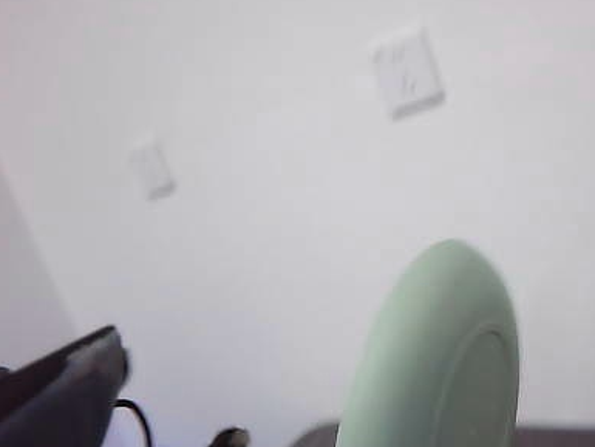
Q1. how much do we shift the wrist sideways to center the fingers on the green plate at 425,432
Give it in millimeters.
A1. right by 26

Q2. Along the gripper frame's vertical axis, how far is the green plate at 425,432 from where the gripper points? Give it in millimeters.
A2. down by 133

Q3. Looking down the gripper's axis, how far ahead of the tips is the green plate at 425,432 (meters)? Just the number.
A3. 0.139

